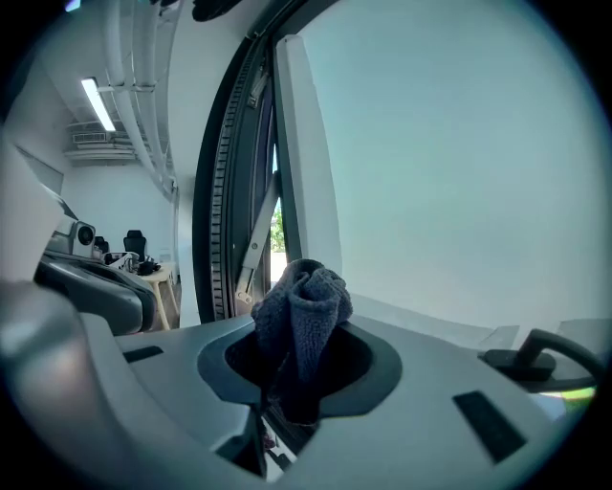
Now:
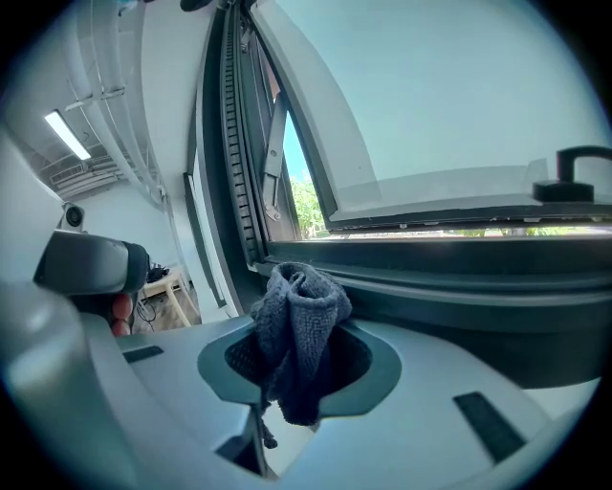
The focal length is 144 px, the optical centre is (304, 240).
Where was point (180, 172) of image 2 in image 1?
[191, 175]
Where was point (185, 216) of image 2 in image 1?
[189, 214]
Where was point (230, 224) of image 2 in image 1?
[207, 303]
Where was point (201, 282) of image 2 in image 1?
[188, 281]
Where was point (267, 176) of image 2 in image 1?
[243, 267]
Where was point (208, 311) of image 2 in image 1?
[188, 313]
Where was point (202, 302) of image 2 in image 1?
[184, 302]
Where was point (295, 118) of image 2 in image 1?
[283, 205]
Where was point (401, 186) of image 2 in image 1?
[360, 302]
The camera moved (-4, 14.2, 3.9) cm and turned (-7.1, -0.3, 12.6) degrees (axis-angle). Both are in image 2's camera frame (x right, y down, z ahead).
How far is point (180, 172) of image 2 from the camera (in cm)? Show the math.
Match in image 1: (191, 175)
Lens distortion: too large to triangulate
Depth ~ 126.7 cm
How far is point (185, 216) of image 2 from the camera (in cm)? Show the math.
Match in image 1: (189, 214)
Lens distortion: too large to triangulate
Depth ~ 201.4 cm
